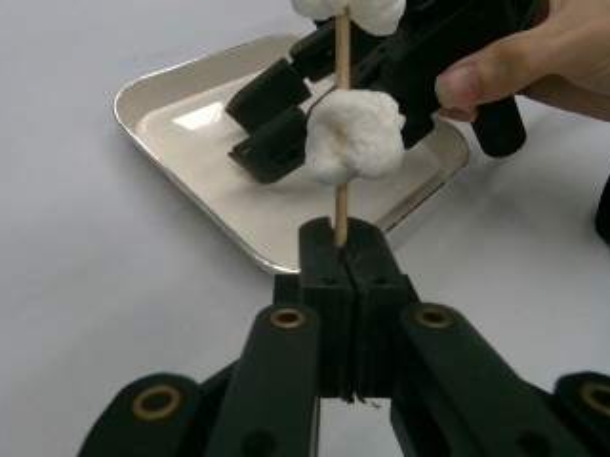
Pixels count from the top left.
Which one is more distant from the lens: the point at (162, 254) or the point at (508, 221)? Use a full sentence.
Measured from the camera, the farther of the point at (162, 254) and the point at (508, 221) is the point at (508, 221).
Looking at this photo, would you say the point at (111, 58) is nearer to the camera than the point at (6, 149)?
nope
How far are the point at (162, 254) and the point at (508, 221) from each other, in inches? Use a full sentence.
The distance from the point at (162, 254) to the point at (508, 221) is 7.0 inches.
distance camera the point at (204, 179)
Measure in inches. Use a full sentence.
The point at (204, 179) appears at a camera distance of 7.9 inches.
How far away from the viewer does the point at (82, 351) sit, in inches? Use a full sentence.
The point at (82, 351) has a depth from the camera of 5.6 inches.
Taking depth into account, what's the distance between the point at (37, 181) and the point at (111, 58), in inches? Use a full sentence.
The point at (111, 58) lies at a distance from the point at (37, 181) of about 4.3 inches.
Find the real distance, not the image one, between the point at (204, 179) and the point at (6, 149). Measure in inches. Use a full sentence.
Measured in 3D, the distance from the point at (204, 179) to the point at (6, 149) is 3.8 inches.
From the camera's point of view, is the point at (37, 181) more than 3.5 inches away?
yep
